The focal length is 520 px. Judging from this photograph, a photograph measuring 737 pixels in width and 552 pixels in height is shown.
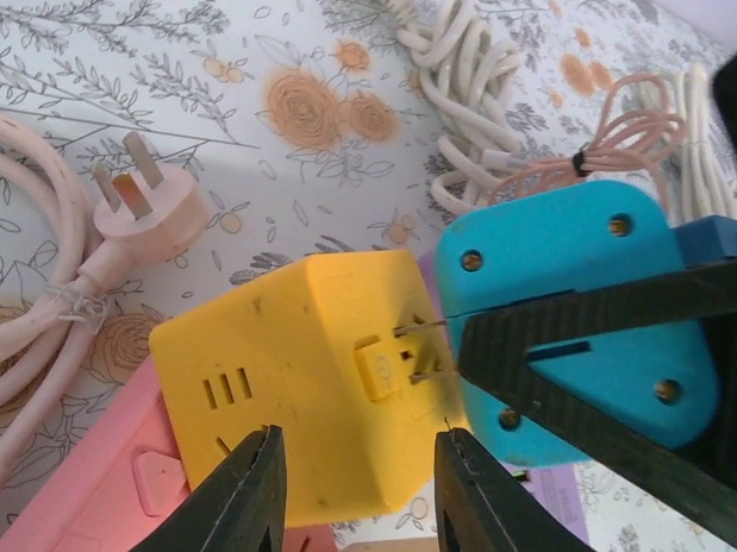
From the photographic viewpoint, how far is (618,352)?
4.61 inches

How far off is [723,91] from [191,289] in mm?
187

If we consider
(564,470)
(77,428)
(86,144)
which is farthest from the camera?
(564,470)

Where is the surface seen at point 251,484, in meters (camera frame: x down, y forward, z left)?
(0.029, 0.072, 0.016)

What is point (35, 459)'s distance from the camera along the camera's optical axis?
15.6 cm

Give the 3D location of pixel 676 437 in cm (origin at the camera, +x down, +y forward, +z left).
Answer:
(3.6, 11.7, -6.9)

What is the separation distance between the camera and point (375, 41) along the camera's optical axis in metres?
0.304

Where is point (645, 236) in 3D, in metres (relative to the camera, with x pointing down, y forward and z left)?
(-0.009, 0.123, -0.065)

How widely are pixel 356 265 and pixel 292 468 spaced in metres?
0.051

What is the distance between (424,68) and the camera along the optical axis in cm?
30.7

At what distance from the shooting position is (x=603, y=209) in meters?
0.125

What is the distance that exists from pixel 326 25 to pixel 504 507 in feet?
0.920

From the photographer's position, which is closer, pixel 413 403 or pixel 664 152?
pixel 413 403

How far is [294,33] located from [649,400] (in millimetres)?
241

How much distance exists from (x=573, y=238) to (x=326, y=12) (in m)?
0.226

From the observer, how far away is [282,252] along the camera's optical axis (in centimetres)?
22.7

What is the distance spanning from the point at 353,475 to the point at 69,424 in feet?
0.348

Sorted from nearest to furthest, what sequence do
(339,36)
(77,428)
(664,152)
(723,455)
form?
(723,455) → (77,428) → (664,152) → (339,36)

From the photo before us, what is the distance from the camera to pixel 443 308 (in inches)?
5.30

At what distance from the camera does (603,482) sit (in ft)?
0.979

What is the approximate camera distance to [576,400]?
4.48 inches

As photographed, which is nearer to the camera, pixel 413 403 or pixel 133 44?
pixel 413 403

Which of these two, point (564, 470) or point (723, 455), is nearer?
point (723, 455)
